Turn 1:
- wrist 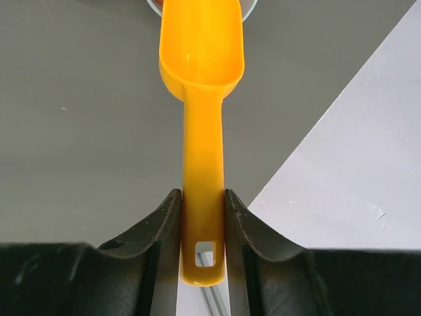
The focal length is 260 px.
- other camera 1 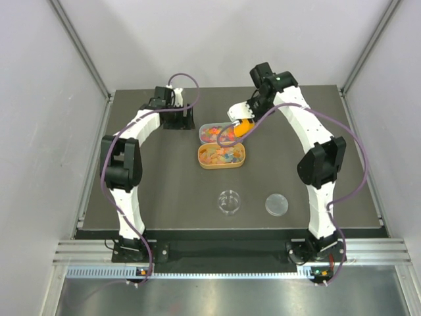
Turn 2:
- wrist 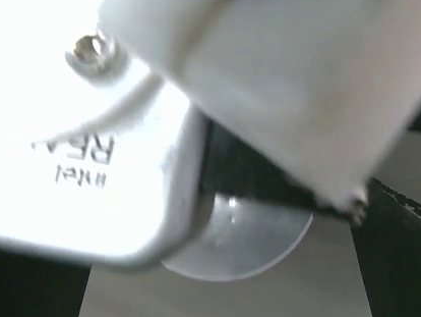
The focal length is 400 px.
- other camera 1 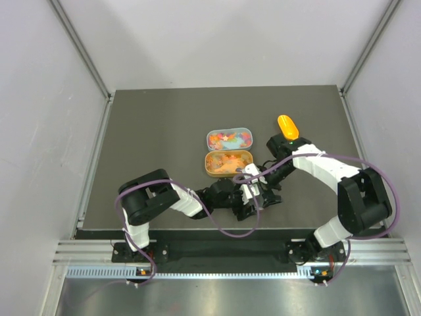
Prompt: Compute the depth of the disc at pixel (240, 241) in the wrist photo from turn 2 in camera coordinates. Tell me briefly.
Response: Somewhere near 0.155 m.

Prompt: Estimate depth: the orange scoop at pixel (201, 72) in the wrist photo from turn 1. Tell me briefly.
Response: Around 0.143 m.

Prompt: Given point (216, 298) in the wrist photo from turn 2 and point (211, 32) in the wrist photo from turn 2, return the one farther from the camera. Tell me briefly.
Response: Point (216, 298) in the wrist photo from turn 2 lies farther out.

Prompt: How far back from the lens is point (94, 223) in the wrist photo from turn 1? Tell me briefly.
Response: I'd estimate 0.411 m.

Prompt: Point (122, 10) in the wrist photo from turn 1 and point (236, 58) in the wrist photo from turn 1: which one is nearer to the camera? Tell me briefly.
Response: Point (236, 58) in the wrist photo from turn 1 is the nearer one.

